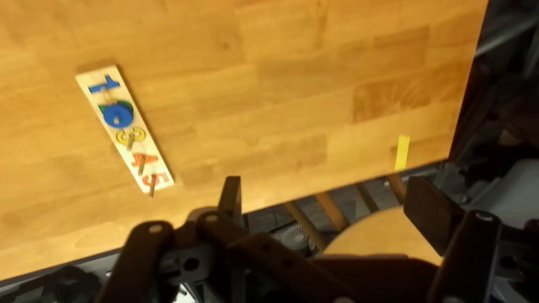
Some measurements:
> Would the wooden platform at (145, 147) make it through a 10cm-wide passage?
yes
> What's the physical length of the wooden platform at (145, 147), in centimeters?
about 21.3cm
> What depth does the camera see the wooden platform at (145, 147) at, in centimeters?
about 47.9cm
